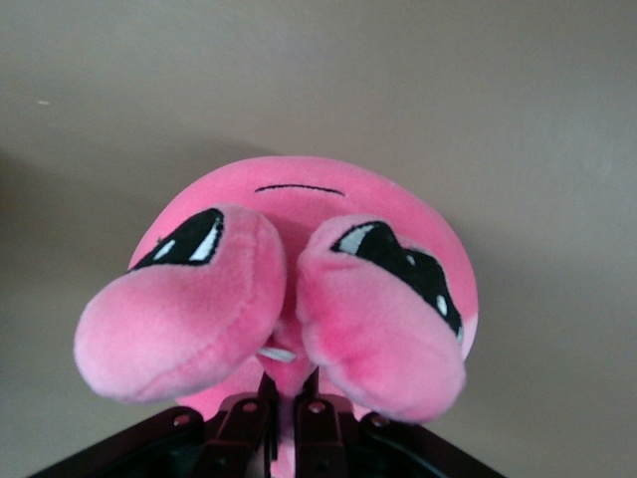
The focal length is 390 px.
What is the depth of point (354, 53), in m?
0.250
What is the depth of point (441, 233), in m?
0.228
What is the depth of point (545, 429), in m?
0.336
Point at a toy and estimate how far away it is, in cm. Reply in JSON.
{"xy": [286, 268], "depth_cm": 12.6}
